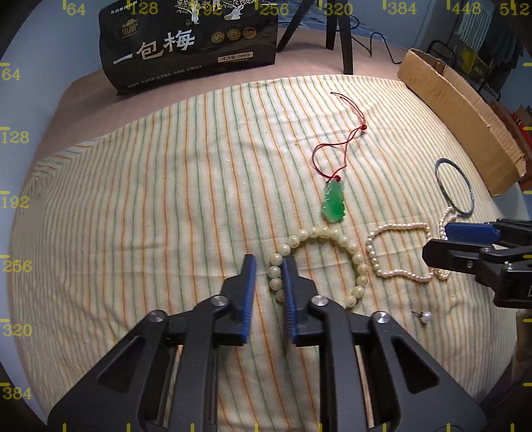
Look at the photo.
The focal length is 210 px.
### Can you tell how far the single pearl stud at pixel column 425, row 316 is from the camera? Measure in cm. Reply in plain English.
Relative to the camera, the single pearl stud at pixel column 425, row 316 sits at a depth of 10.1 centimeters.

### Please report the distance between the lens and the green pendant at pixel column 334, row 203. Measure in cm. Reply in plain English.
As far as I can tell, the green pendant at pixel column 334, row 203 is 13.8 centimeters from the camera.

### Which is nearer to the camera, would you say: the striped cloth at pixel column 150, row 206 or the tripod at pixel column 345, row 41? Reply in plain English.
Comparing the striped cloth at pixel column 150, row 206 with the tripod at pixel column 345, row 41, the nearer to the camera is the striped cloth.

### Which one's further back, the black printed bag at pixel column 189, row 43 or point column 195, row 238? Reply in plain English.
Checking the black printed bag at pixel column 189, row 43 against point column 195, row 238, the farther from the camera turns out to be the black printed bag at pixel column 189, row 43.

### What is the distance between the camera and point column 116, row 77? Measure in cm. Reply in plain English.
The camera sees point column 116, row 77 at a depth of 17.5 centimeters.

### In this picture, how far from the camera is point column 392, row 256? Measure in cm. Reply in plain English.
Point column 392, row 256 lies at roughly 12.3 centimeters from the camera.

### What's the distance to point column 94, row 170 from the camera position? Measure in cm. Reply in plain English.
Measured from the camera, point column 94, row 170 is 14.8 centimeters away.

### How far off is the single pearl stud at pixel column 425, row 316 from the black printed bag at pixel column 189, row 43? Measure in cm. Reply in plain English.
The straight-line distance between the black printed bag at pixel column 189, row 43 and the single pearl stud at pixel column 425, row 316 is 36.1 centimeters.

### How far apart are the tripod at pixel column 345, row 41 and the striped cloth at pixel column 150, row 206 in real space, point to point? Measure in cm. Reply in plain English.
From the tripod at pixel column 345, row 41 to the striped cloth at pixel column 150, row 206 it is 32.0 centimeters.

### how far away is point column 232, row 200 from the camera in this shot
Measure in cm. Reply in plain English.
From where the picture was taken, point column 232, row 200 is about 14.0 centimeters away.

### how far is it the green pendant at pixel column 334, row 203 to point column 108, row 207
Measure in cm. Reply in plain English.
The green pendant at pixel column 334, row 203 and point column 108, row 207 sit about 18.0 centimeters from each other.

